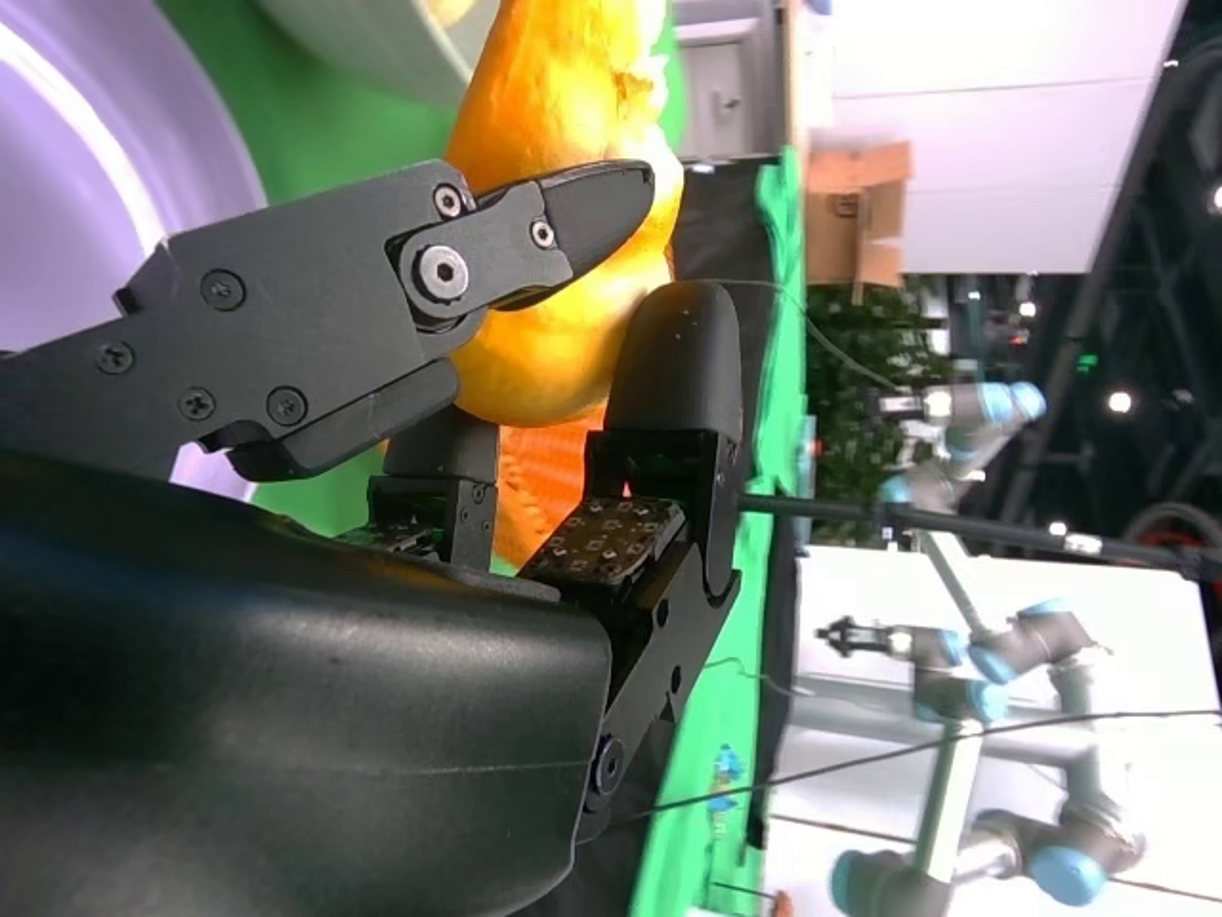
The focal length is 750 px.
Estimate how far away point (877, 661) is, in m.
1.619
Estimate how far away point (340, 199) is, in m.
0.077
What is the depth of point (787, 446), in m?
1.405
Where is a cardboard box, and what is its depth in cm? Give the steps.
Pixel: (860, 182)
Edge pixels: (859, 148), (859, 287)
Apparent span = 287 - 148 = 139 px
Real span ≈ 43.2 cm
Distance from the camera = focal length · real span / apparent span = 750 · 43.2 / 139 = 233.1 cm
